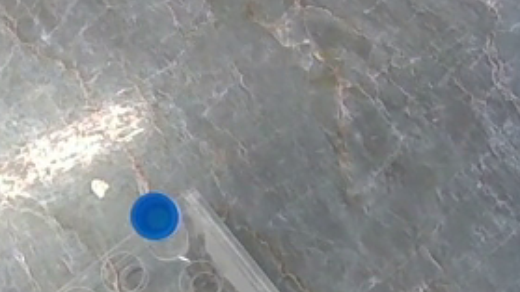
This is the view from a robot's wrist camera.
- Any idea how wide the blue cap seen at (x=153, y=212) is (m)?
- 0.013 m
